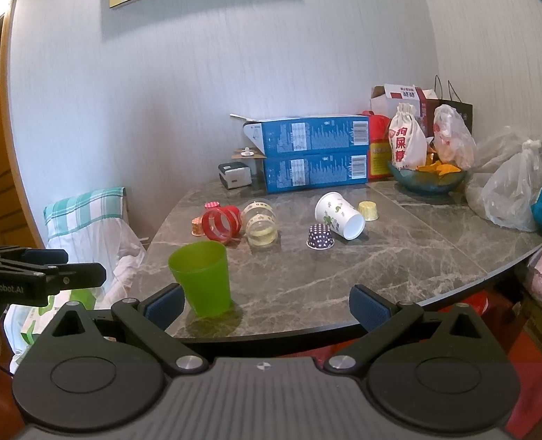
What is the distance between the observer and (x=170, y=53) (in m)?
0.746

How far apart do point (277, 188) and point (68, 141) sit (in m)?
0.898

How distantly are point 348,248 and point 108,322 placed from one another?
0.397 metres

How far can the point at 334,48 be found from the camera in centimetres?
79.6

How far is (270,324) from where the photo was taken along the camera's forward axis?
0.955ft

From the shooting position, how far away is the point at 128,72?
0.748 meters

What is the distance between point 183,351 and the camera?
0.196 ft

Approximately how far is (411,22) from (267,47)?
0.658m

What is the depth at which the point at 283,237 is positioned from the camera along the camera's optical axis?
48.7 centimetres

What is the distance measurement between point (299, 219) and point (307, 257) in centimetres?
14.8

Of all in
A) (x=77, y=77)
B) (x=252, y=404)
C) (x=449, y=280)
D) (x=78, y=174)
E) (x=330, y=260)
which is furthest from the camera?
(x=78, y=174)

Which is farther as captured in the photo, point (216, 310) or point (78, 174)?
point (78, 174)

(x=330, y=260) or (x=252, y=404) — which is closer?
(x=252, y=404)

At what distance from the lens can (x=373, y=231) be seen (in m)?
0.465

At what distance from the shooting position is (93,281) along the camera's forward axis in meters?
0.155

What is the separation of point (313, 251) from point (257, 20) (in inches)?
32.89

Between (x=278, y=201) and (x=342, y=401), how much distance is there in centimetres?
63.6

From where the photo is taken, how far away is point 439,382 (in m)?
0.041

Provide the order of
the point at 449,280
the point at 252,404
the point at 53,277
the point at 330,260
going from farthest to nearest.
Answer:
the point at 330,260
the point at 449,280
the point at 53,277
the point at 252,404

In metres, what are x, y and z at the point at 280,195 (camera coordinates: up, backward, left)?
(0.068, -0.712, -0.025)

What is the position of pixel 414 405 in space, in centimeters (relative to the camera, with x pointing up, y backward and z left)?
(-3.7, -3.6, -2.9)

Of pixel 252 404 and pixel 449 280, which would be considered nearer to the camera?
pixel 252 404

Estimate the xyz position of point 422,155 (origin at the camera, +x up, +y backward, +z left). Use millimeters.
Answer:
(170, -582, -396)
